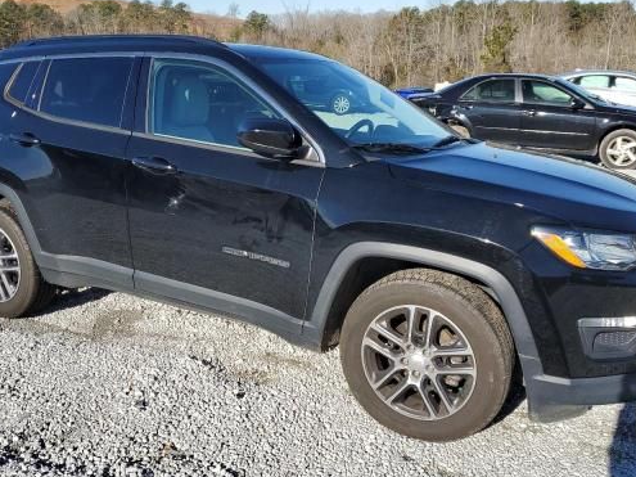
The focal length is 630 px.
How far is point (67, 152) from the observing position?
12.2ft

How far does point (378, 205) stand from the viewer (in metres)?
2.86

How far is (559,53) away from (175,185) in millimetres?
34873

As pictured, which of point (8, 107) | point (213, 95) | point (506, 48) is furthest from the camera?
point (506, 48)

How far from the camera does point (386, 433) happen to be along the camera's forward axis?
9.97 feet

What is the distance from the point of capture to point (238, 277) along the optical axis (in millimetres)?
3255

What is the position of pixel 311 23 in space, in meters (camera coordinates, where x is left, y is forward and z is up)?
(0.33, 32.25, 10.98)

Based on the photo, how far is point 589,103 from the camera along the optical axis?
34.9 ft

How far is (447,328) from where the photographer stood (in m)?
2.87

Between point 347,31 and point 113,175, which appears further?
point 347,31

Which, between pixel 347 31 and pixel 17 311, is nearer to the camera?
pixel 17 311

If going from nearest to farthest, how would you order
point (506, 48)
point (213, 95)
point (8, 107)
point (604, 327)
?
point (604, 327) → point (213, 95) → point (8, 107) → point (506, 48)

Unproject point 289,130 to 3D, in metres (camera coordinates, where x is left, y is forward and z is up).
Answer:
(0.14, 3.00, 0.52)

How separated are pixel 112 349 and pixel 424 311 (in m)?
2.07

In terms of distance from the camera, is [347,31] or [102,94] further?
[347,31]

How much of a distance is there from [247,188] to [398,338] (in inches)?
41.2

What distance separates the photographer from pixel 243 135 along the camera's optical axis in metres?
3.04

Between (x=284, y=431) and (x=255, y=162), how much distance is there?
1.34 metres

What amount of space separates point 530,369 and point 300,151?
1.46 m

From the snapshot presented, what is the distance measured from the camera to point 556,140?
10.8 meters

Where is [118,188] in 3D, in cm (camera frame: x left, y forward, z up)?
(112, 353, 28)

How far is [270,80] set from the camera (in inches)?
129

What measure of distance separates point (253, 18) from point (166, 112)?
37619mm
